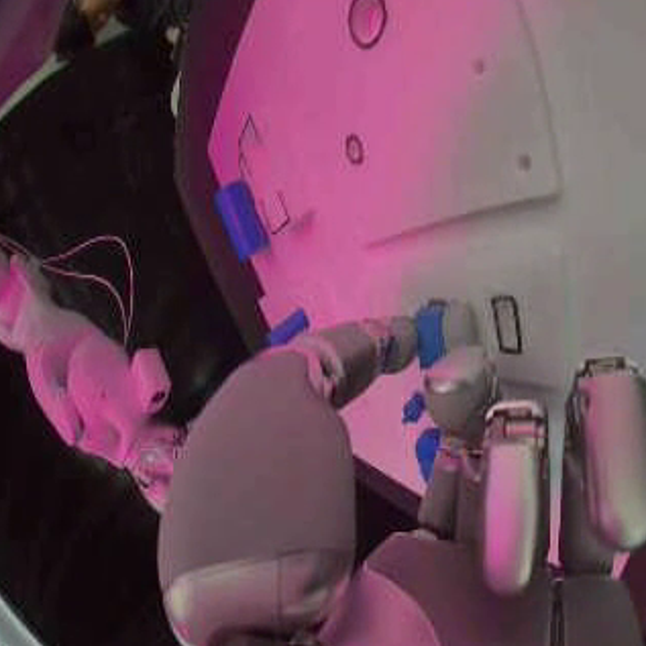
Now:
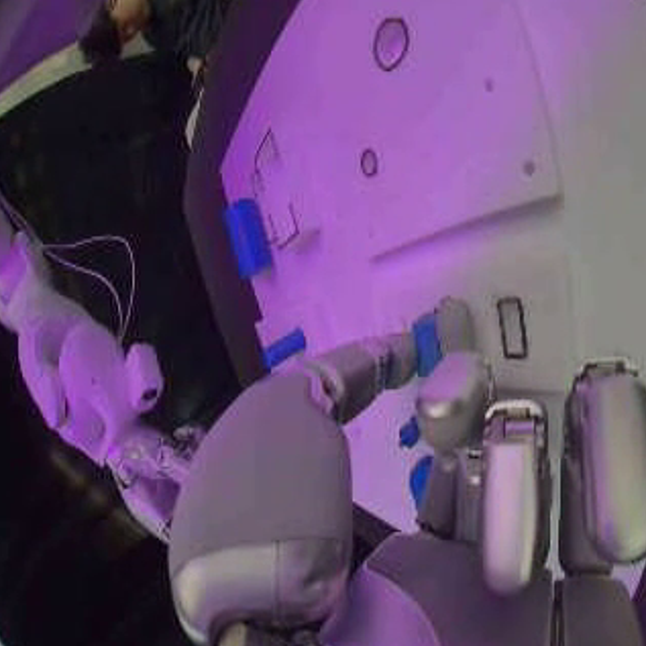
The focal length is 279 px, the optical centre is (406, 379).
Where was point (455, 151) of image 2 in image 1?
[445, 140]
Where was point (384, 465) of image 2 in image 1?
[390, 438]
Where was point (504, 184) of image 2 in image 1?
[498, 177]
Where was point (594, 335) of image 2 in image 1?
[592, 333]
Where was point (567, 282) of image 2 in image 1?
[566, 280]
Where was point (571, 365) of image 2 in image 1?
[569, 361]
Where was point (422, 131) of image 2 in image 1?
[408, 117]
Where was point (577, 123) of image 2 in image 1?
[581, 111]
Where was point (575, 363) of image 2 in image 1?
[574, 359]
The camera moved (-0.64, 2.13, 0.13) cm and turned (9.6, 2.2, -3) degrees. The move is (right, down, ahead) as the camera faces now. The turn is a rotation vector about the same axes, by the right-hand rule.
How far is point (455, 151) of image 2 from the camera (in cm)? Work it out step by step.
Match in image 1: (445, 140)
Lens distortion: too large to triangulate
Depth by eye ~ 10.5 cm
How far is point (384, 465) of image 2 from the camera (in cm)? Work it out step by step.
Match in image 1: (390, 438)
Lens distortion: too large to triangulate
Depth by eye ~ 26.3 cm
